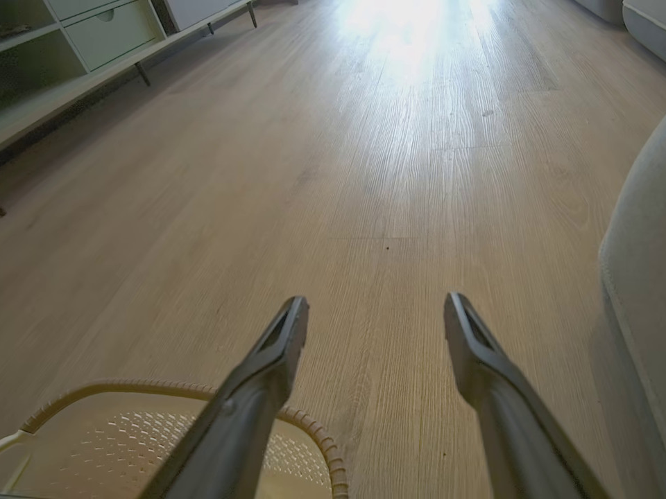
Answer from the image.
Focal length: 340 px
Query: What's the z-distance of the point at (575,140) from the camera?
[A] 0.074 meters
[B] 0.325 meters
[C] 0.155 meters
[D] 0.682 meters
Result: [D] 0.682 meters
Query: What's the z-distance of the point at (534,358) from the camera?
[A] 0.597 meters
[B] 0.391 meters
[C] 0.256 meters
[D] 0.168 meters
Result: [B] 0.391 meters
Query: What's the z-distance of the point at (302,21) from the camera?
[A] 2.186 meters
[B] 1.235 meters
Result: [A] 2.186 meters
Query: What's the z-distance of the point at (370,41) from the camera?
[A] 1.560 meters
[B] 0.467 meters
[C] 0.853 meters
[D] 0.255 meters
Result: [A] 1.560 meters
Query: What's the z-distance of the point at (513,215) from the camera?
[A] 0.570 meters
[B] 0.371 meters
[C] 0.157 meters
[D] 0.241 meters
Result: [A] 0.570 meters
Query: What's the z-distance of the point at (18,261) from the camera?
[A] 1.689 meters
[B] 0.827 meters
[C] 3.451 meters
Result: [B] 0.827 meters
